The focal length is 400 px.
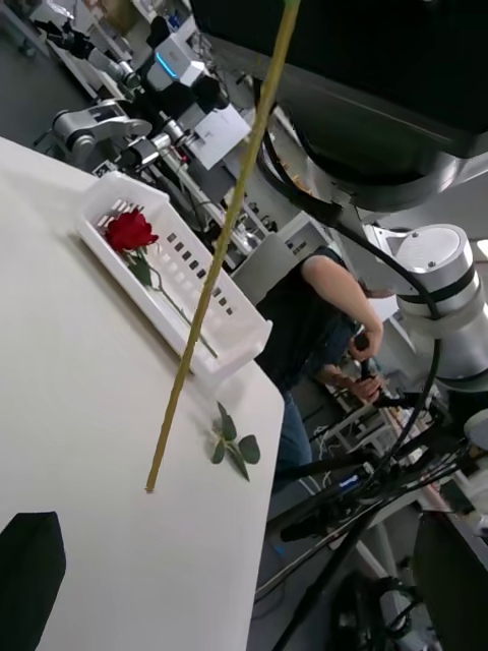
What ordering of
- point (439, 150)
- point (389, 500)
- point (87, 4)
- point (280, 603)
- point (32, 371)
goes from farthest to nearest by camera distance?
point (87, 4) > point (280, 603) > point (389, 500) > point (32, 371) > point (439, 150)

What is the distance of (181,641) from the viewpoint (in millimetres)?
310

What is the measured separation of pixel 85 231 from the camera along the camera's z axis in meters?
0.61

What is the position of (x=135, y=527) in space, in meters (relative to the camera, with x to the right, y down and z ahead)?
(-0.093, 0.178, 0.349)

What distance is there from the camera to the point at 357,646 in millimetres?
1747

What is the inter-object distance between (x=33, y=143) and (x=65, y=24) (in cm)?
143.7

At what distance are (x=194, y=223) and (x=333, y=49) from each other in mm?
3701

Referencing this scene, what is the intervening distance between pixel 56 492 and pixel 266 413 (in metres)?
0.57

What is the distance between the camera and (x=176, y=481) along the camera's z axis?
1.438 ft

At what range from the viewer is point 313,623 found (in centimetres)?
184.3

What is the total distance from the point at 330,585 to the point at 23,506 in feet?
7.62

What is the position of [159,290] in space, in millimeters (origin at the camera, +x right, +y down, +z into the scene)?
(-155, -66, 748)

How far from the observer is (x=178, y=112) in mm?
2011

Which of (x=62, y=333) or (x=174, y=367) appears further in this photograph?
(x=174, y=367)

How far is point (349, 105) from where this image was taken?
116mm

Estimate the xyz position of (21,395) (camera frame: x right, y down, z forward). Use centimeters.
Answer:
(-19.0, 6.0, 34.3)

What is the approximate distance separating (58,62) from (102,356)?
576.2cm

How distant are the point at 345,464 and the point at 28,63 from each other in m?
5.17

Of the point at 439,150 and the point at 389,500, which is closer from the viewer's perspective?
the point at 439,150

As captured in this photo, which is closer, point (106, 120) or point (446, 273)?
point (446, 273)

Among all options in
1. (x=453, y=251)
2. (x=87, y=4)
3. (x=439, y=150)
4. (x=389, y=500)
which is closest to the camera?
(x=439, y=150)

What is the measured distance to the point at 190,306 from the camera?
33.42 inches

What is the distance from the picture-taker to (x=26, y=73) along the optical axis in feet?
12.99
